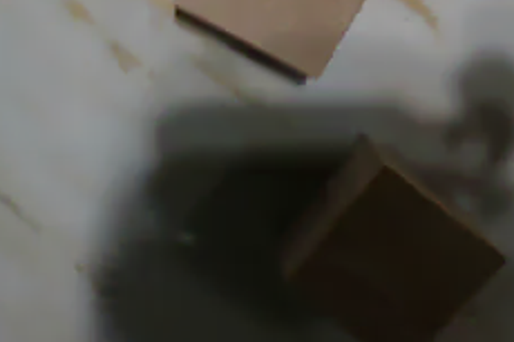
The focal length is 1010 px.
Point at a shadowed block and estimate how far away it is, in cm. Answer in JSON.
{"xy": [389, 260], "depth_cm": 36.7}
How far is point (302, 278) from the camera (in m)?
0.369
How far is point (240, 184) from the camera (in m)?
0.425
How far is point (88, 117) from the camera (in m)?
0.421
